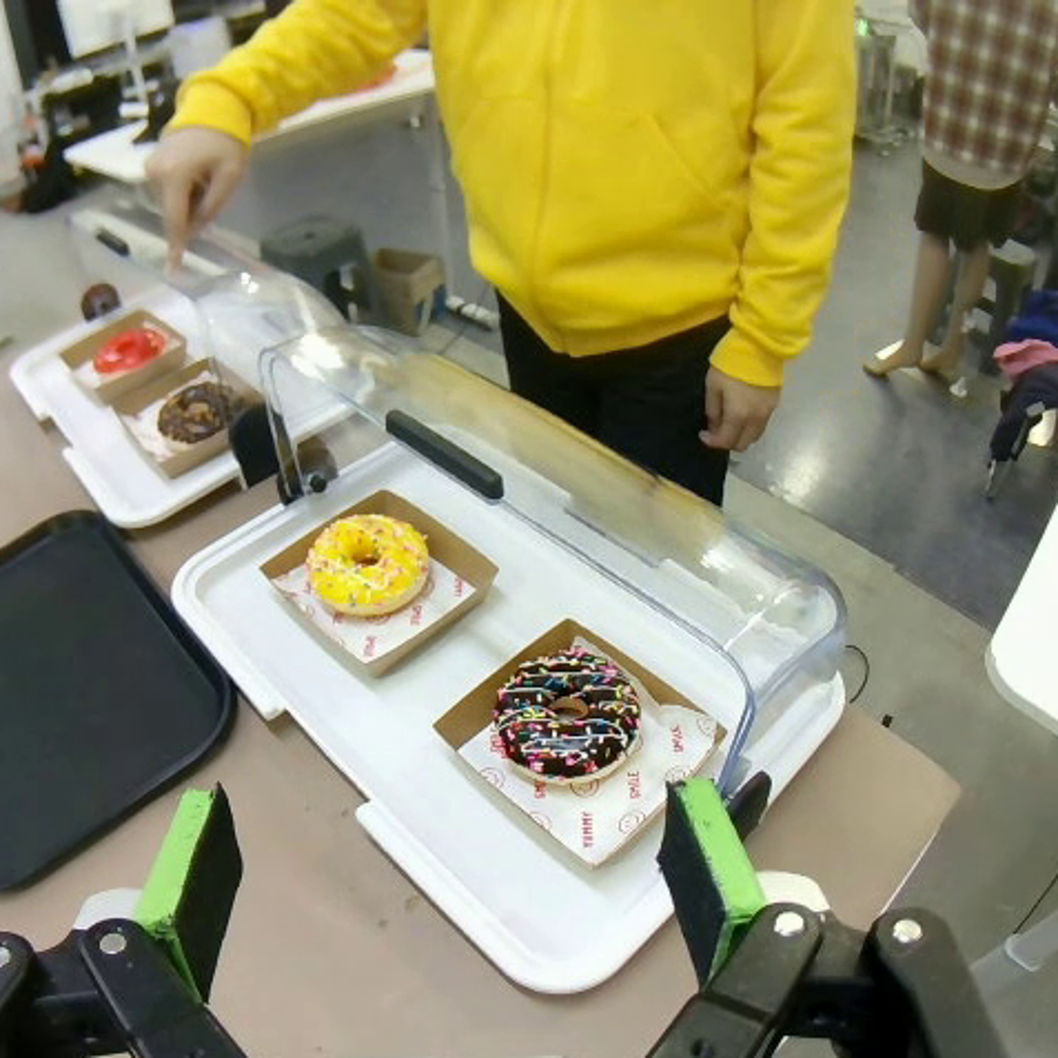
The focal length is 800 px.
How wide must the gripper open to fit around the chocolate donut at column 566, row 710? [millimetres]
90mm

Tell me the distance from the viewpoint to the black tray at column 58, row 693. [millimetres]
569mm

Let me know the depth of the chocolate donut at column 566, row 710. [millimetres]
493mm

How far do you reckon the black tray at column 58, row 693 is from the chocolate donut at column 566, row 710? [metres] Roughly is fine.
0.40m

